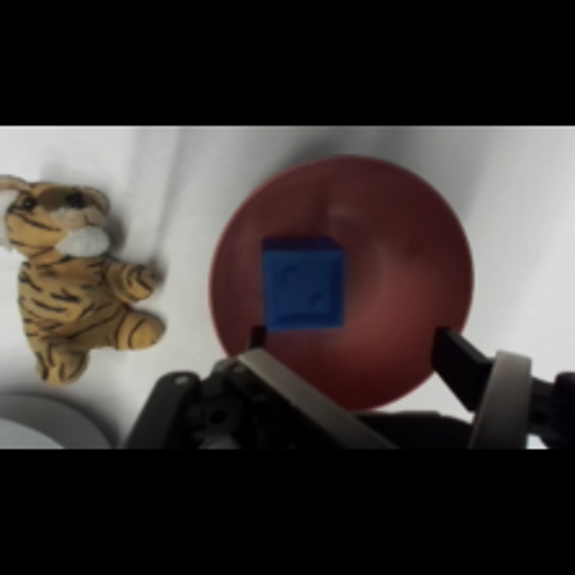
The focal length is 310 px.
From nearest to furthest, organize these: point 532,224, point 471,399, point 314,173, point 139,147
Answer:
point 471,399 < point 314,173 < point 139,147 < point 532,224

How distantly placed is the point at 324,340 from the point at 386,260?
0.278 feet

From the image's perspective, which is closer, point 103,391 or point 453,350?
point 453,350

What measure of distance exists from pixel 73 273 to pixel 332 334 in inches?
7.97

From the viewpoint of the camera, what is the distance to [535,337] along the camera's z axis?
287 millimetres

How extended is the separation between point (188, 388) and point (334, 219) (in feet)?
0.61

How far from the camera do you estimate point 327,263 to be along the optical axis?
0.20 m

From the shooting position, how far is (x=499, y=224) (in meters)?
0.26

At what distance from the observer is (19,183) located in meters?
0.20

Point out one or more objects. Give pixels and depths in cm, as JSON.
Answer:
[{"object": "bowl", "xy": [411, 245], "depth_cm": 23.8}]

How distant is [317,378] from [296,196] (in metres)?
0.14

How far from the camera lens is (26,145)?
233 millimetres

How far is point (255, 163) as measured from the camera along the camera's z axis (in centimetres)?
24.3

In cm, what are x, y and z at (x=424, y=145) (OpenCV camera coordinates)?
(10.8, -11.7, 24.7)

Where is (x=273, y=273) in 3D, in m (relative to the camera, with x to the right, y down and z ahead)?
(-0.010, -0.012, 0.198)

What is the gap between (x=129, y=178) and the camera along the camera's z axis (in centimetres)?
24.1

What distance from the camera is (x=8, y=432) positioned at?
10.76 inches

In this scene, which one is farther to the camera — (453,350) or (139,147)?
(139,147)
